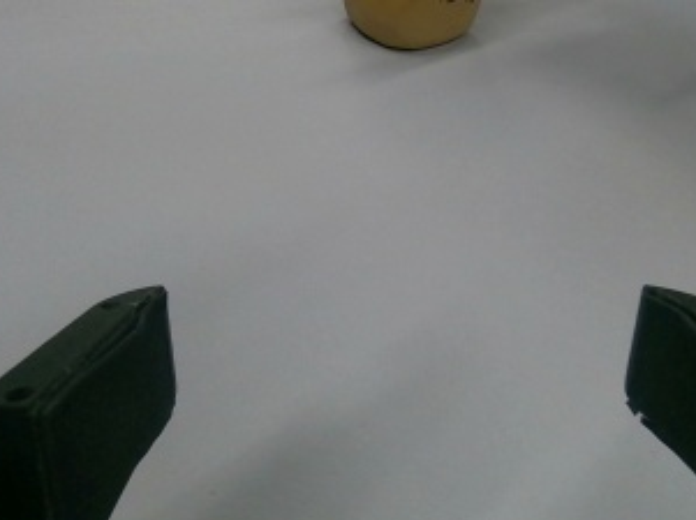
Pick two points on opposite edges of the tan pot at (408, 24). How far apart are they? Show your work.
Physical span: about 7.0 cm
Edges: (354, 24), (470, 24)
Span in the image = 470 - 354 = 116 px
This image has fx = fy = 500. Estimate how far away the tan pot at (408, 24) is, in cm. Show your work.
Distance = focal length * physical span / span in the image = 500 * 7.0 / 116 = 30.2 cm
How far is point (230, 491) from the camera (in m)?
0.13
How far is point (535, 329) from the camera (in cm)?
17.0
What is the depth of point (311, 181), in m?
0.21
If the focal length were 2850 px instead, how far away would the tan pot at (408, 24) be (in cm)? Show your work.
Distance = focal length * physical span / span in the image = 2850 * 7.0 / 116 = 172.0 cm
